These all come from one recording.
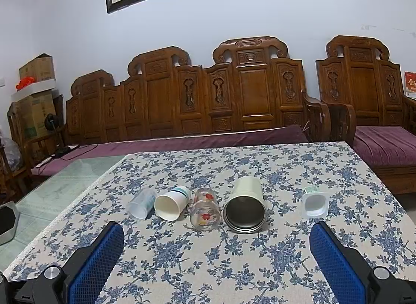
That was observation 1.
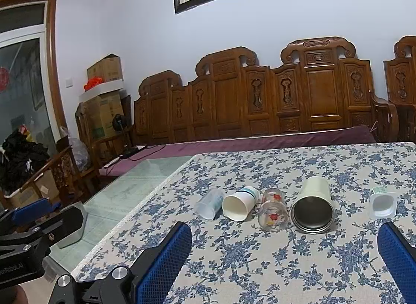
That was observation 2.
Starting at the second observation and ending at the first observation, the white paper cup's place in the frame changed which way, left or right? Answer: left
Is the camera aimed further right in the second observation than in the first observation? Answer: no
